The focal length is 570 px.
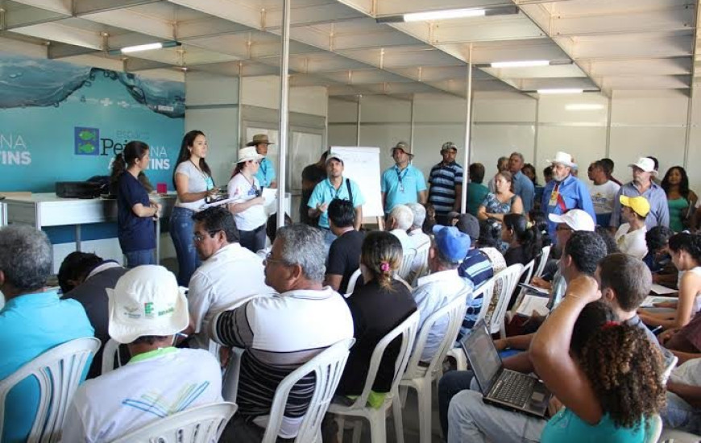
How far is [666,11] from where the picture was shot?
4.59m

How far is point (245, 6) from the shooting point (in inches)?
189

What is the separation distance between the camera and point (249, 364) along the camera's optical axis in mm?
1909

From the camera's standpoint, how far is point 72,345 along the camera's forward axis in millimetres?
1699

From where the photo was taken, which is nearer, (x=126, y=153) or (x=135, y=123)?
(x=126, y=153)

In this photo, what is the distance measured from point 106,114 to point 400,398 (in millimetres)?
5782

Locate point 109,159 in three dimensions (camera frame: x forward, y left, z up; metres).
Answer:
(7.13, 3.04, 0.79)

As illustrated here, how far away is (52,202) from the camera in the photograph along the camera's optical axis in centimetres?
477

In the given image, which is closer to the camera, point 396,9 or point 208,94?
point 396,9

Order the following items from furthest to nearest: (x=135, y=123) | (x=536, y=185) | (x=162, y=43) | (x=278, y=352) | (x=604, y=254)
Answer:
1. (x=536, y=185)
2. (x=135, y=123)
3. (x=162, y=43)
4. (x=604, y=254)
5. (x=278, y=352)

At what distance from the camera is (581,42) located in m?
5.79

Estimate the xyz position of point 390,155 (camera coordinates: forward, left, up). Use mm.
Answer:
(10195, -720, 1185)

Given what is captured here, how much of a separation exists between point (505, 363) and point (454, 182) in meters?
4.39

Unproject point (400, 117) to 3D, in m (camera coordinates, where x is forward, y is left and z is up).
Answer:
(10.15, -0.89, 1.86)

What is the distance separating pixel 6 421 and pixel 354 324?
1202 millimetres

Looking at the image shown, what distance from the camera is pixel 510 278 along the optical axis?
3303 millimetres

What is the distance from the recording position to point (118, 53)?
20.4ft

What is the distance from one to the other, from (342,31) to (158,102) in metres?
3.21

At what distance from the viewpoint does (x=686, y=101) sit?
837 cm

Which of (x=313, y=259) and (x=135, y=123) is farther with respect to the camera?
(x=135, y=123)

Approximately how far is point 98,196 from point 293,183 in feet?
12.1

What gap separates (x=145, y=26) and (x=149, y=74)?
2.46m

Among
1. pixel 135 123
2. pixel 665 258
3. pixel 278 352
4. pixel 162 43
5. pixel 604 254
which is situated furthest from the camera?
pixel 135 123
